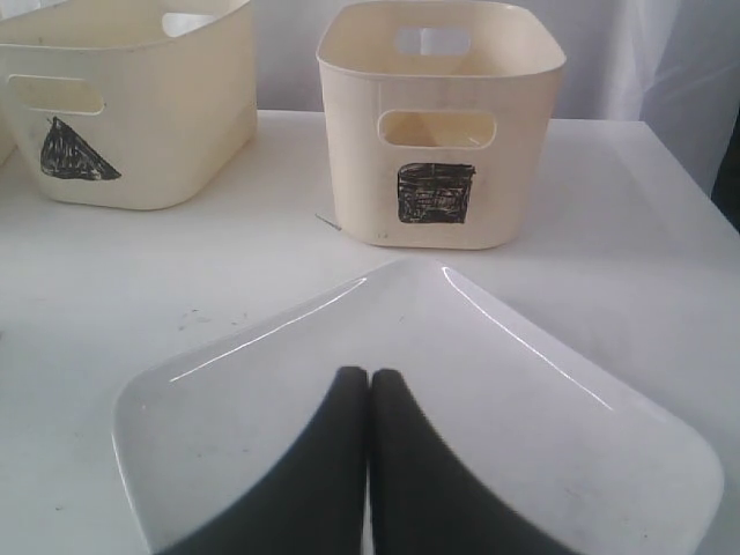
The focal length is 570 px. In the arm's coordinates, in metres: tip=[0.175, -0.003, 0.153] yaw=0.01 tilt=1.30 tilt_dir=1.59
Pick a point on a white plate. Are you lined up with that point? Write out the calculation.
White plate: pixel (582, 453)
Where the gripper would land if lowered straight down: below the image
Error right in the image ≈ 0.108 m
Error up in the image ≈ 0.104 m
Image right, in the arm's axes = (cos(yaw), sin(yaw)) = (cos(0.01), sin(0.01)) = (1.000, 0.010)
Image up, in the arm's axes = (-sin(yaw), cos(yaw)) = (-0.010, 1.000)
Move = error right × image right + error up × image up = 0.108 × (1.000, 0.010) + 0.104 × (-0.010, 1.000) = (0.107, 0.105) m
Goal = tip + move = (0.175, -0.003) + (0.107, 0.105) = (0.282, 0.102) m
Length of the move = √(0.107² + 0.105²) = 0.150 m
Lined up (within 0.02 m)? 0.150 ≥ 0.02, so no
